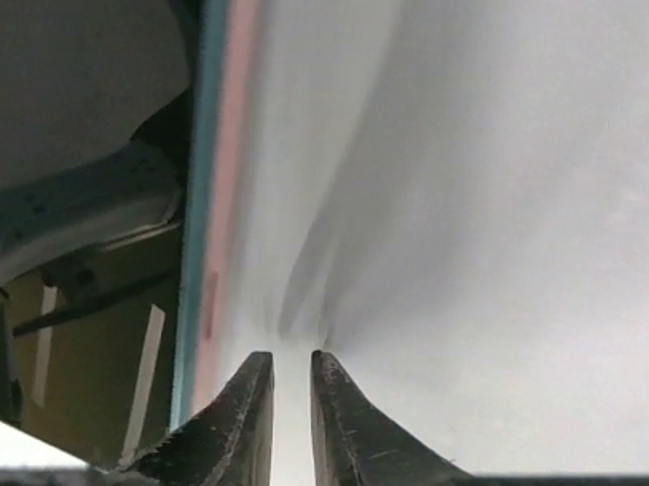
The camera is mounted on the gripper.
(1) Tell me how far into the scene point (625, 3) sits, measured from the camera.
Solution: 12 centimeters
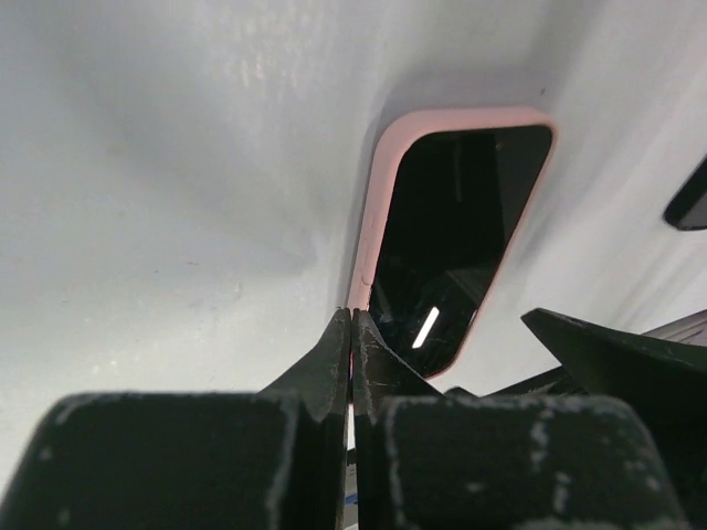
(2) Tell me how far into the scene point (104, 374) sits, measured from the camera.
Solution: 14 centimeters
